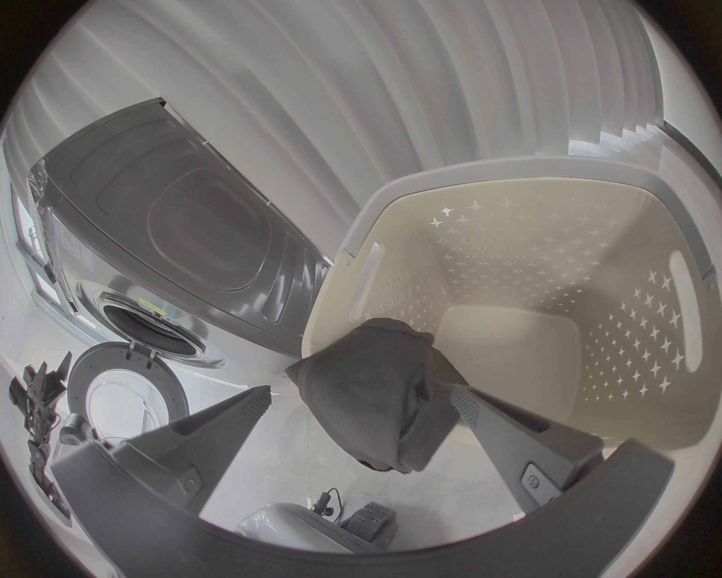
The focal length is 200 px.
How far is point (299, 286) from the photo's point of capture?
514 mm

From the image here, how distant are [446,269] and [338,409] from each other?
12.70 inches

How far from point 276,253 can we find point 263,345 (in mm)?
239

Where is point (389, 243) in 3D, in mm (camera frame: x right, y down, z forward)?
(39, -64, 268)

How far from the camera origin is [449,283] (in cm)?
39.1

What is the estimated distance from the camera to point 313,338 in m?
0.18

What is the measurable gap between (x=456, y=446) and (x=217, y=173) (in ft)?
2.68

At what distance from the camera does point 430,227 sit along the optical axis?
11.09 inches

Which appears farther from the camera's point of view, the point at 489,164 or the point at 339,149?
the point at 339,149

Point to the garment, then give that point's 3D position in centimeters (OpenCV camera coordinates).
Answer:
[368,402], at (0.5, 7.1, 11.1)

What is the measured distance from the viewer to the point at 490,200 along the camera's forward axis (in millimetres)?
199

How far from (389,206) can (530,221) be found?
18.8 cm

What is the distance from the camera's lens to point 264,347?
357 millimetres

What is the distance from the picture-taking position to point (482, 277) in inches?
13.16

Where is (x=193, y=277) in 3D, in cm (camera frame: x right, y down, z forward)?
(-28.2, -2.0, 26.6)

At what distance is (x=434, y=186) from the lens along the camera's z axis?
220 mm

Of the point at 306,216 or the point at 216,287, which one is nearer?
the point at 216,287

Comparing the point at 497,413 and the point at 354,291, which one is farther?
the point at 354,291
